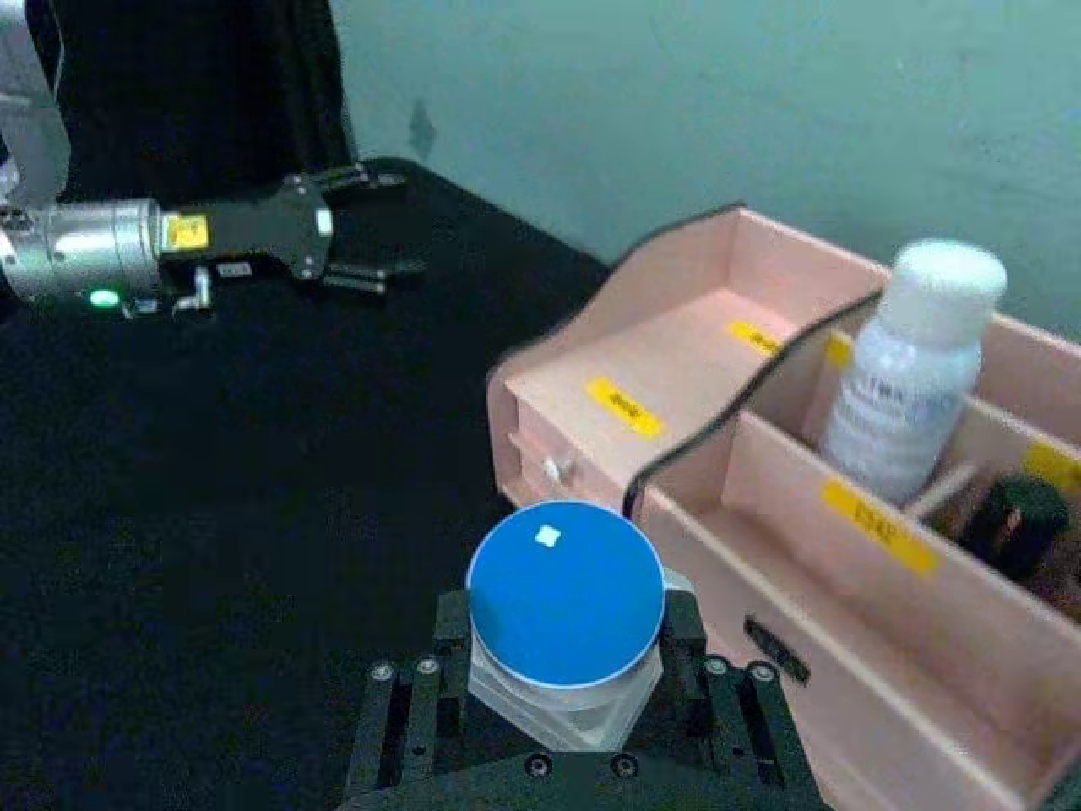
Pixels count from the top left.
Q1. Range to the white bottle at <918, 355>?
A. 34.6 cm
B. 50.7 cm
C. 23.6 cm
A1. C

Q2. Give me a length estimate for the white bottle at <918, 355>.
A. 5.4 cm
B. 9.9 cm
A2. B

